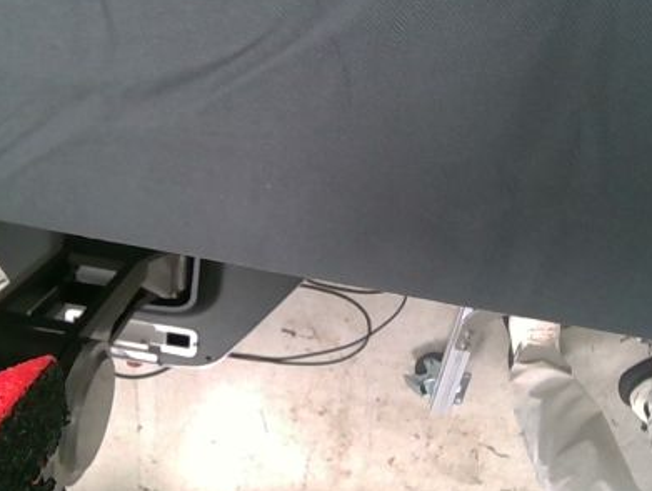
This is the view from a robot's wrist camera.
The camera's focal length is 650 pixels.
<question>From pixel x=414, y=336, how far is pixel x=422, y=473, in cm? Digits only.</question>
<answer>45.3</answer>
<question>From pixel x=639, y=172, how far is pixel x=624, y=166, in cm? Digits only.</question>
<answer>0.6</answer>
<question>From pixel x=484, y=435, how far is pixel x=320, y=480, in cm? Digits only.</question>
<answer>44.3</answer>
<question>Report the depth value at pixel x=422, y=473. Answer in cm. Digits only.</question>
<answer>164.5</answer>
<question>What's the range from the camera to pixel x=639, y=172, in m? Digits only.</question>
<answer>0.224</answer>
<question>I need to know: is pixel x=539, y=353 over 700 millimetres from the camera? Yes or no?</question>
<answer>Yes.</answer>
